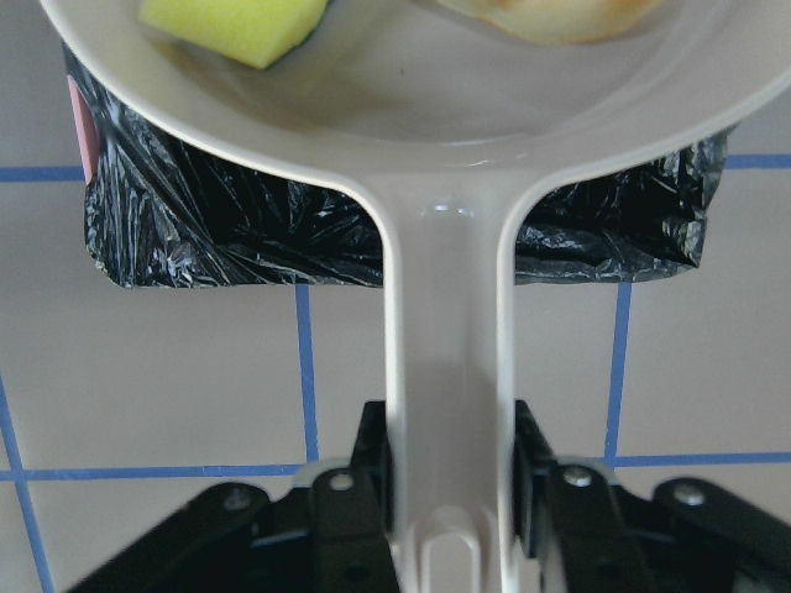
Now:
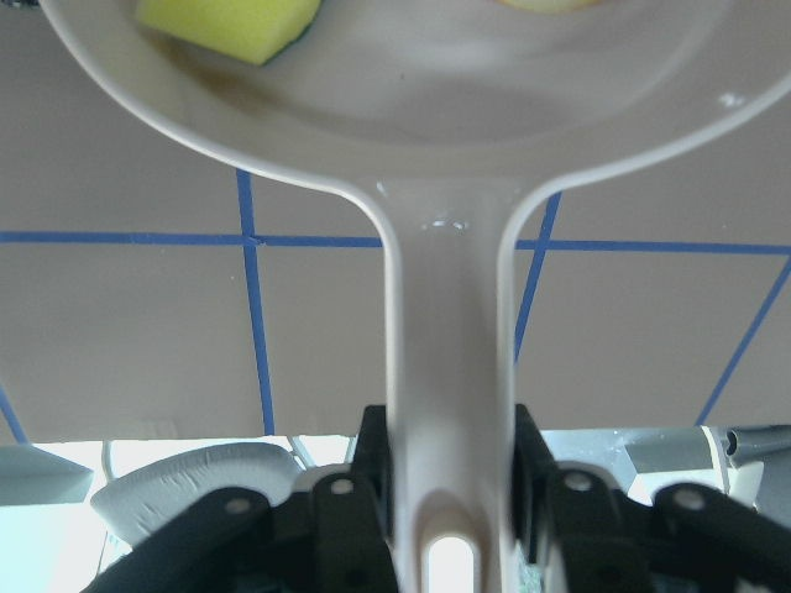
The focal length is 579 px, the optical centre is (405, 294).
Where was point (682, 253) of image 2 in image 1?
[766, 466]
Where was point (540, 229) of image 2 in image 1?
[605, 447]
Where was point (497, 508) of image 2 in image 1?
moved
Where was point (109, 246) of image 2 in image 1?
[184, 481]
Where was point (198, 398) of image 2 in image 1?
out of view
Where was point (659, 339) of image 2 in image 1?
hidden
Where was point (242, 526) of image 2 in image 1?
on the gripper
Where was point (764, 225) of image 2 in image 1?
out of view
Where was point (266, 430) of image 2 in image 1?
out of view
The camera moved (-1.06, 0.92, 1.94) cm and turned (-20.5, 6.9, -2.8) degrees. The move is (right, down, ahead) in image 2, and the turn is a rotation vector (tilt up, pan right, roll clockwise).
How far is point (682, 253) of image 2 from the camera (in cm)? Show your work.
Same point in image 1: (766, 466)
Lens distortion: small
With the camera's turn undone = (766, 466) rotated by (20.5, -6.9, 2.8) degrees = (660, 264)
Disparity in x = 660 − 682 = -22 px
Pixels from centre = 660 − 405 = 255 px
Depth = (focal length × move right − pixels from centre × move ahead) ÷ disparity = (579 × (-1.06) − 255 × 1.94) ÷ (-22) = (-613.74 − 494.7) ÷ (-22) = -1108.44 ÷ (-22) = 50.4 cm
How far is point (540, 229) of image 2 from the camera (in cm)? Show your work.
Same point in image 1: (605, 447)
Lens distortion: small
With the camera's turn undone = (605, 447) rotated by (20.5, -6.9, 2.8) degrees = (522, 242)
Disparity in x = 522 − 540 = -18 px
Pixels from centre = 522 − 405 = 117 px
Depth = (focal length × move right − pixels from centre × move ahead) ÷ disparity = (579 × (-1.06) − 117 × 1.94) ÷ (-18) = (-613.74 − 226.98) ÷ (-18) = -840.72 ÷ (-18) = 46.7 cm
